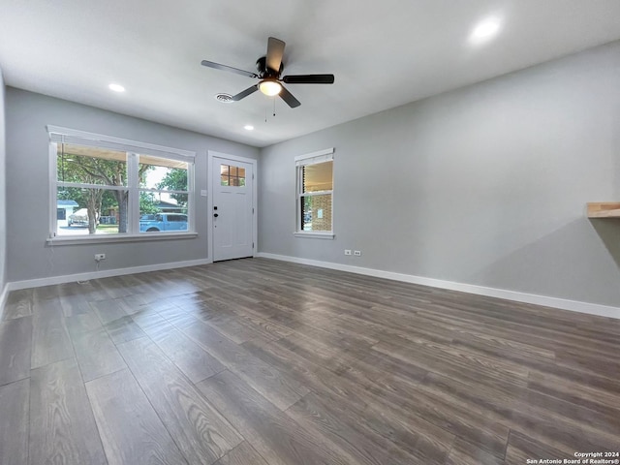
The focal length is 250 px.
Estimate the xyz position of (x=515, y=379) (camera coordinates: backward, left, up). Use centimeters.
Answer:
(-150, -123, -88)

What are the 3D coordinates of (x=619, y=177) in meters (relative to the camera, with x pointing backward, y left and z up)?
(-2.43, -3.00, 0.53)

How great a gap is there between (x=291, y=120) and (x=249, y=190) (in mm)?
2177

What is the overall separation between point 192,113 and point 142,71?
1183 mm

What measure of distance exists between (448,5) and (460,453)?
2963 mm

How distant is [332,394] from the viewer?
136 cm

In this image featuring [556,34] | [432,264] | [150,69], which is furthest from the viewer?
[432,264]

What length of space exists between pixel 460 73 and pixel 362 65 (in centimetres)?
120

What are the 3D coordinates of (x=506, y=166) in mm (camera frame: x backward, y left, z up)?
(-2998, -2353, 796)

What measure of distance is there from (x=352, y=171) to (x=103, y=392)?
4.14 metres

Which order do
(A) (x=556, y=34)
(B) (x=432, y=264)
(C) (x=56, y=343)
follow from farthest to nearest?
(B) (x=432, y=264)
(A) (x=556, y=34)
(C) (x=56, y=343)

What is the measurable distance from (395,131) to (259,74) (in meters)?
2.23

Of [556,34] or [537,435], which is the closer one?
[537,435]

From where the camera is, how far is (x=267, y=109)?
3.96 meters

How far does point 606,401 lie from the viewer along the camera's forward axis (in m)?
1.32

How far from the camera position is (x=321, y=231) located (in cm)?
510

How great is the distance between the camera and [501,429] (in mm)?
1134

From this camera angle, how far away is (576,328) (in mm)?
2188

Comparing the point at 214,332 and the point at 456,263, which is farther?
the point at 456,263

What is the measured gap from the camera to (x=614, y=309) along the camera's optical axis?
8.03ft

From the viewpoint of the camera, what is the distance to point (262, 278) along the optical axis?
4.04 meters

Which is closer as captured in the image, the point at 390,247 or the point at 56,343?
the point at 56,343

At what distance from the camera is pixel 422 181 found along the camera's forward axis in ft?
12.0
